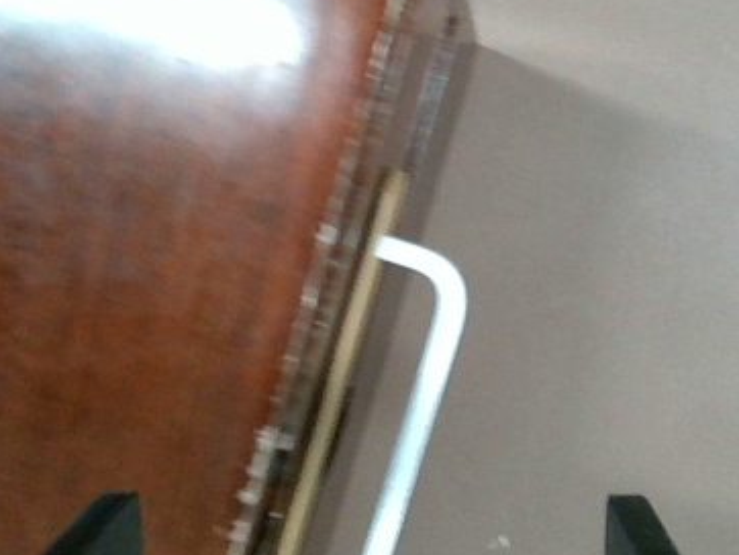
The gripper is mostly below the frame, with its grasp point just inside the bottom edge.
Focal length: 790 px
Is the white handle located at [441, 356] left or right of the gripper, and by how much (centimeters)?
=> Estimate: 1.6 cm to the right.
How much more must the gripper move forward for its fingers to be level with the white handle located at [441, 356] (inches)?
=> 3.4 in forward.
